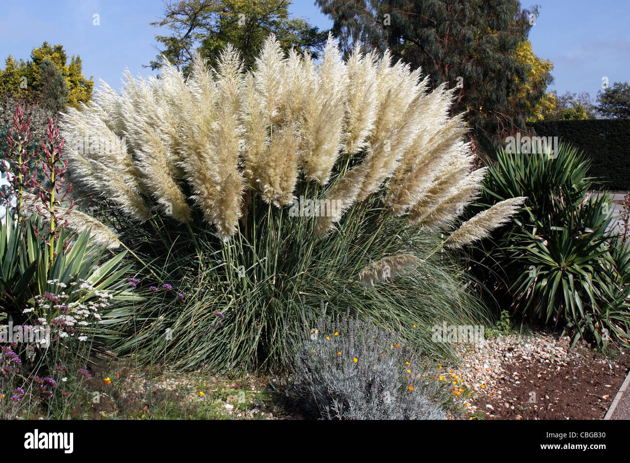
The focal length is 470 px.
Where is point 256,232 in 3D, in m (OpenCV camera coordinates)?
(-0.55, 0.01, 4.44)

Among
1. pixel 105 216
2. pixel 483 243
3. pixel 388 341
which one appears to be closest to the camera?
pixel 388 341

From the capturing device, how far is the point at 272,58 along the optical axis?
4012 mm

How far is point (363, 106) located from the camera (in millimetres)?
4230

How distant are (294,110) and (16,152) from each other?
2.45 meters

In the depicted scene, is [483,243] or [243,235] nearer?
[243,235]

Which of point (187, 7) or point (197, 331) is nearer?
point (197, 331)

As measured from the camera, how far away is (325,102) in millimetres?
3867

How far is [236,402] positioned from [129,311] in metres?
1.34

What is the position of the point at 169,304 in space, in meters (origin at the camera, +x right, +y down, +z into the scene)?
(-1.25, 0.63, 4.06)

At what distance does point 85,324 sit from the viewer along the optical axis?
3.18 m

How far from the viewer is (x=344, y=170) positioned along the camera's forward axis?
15.4 feet

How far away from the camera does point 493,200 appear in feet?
19.8

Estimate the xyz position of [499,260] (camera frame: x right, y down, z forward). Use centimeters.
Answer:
(226, 35, 580)

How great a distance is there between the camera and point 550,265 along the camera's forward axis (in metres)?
5.39

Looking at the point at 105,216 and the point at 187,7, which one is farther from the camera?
the point at 187,7

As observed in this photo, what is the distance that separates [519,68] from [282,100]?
19.7m

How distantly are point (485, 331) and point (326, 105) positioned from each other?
125 inches

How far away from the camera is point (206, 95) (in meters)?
3.94

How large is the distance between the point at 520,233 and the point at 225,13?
26.0 meters

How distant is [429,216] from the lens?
4316 millimetres

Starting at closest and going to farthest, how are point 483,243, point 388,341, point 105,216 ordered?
1. point 388,341
2. point 105,216
3. point 483,243
